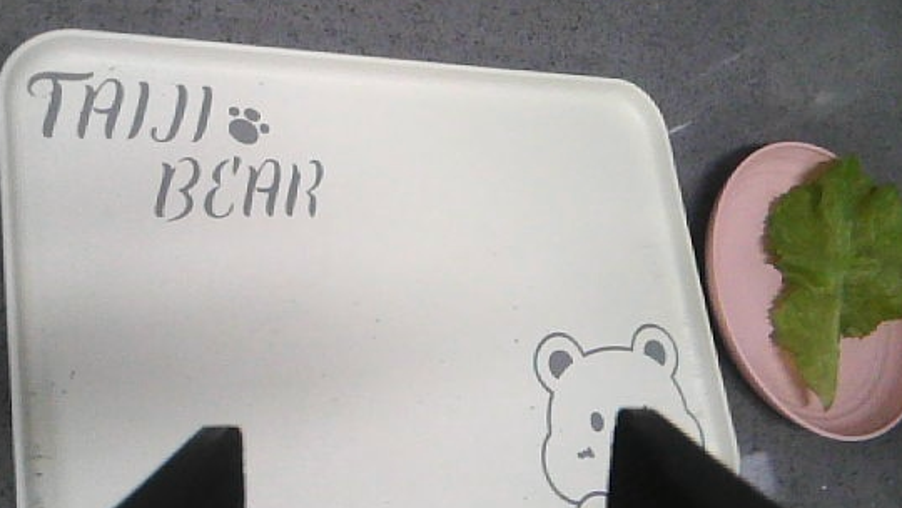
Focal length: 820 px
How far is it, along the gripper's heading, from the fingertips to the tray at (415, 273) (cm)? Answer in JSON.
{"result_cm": 29.0}
